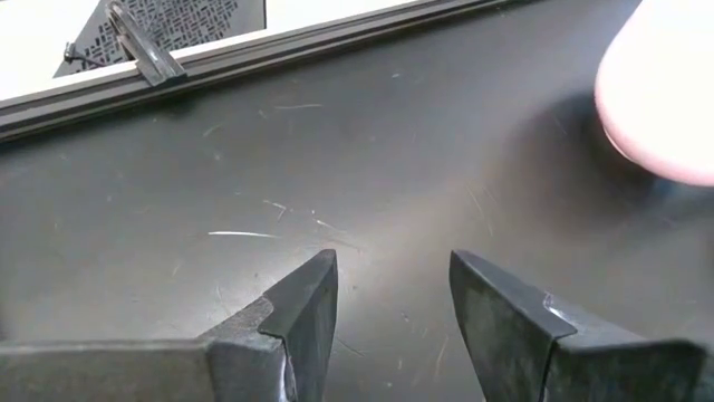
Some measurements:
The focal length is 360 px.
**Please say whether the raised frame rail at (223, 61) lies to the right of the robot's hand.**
No.

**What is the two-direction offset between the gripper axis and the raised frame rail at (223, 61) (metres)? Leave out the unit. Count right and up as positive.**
[-0.121, 0.064]

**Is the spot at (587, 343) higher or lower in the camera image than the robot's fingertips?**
Lower.

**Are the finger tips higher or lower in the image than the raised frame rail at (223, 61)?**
Lower.

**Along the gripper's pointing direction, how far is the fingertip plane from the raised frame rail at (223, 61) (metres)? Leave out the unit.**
0.215

